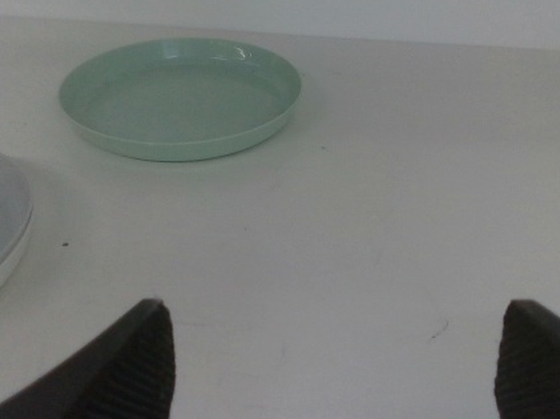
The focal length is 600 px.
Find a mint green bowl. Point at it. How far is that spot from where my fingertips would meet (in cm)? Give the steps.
Where the fingertips would meet: at (342, 338), depth ≈ 11.9 cm
Mint green bowl: at (180, 99), depth ≈ 48.7 cm
Ahead = object depth - fingertip depth = 48.7 - 11.9 = 36.8 cm
Right of the fingertips ≈ -11.1 cm
Down from the fingertips ≈ -9.6 cm
Straight-line distance = sqrt(ahead^2 + right^2 + down^2) = sqrt(36.8^2 + (-11.1)^2 + (-9.6)^2) = 39.6 cm
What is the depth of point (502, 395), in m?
0.117
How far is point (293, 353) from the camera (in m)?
0.289
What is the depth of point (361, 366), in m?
0.284
